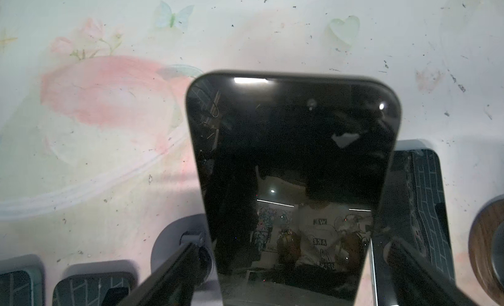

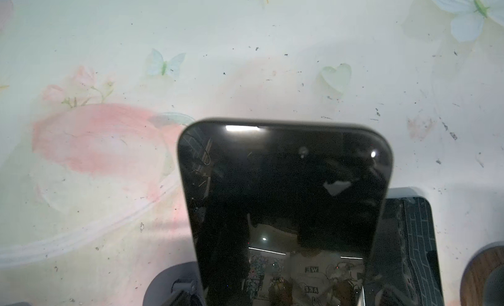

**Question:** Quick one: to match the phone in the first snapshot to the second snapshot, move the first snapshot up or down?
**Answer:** down

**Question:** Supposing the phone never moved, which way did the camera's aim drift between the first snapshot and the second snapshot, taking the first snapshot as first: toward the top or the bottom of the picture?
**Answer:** the top

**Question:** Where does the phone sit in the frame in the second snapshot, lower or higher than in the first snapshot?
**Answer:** lower

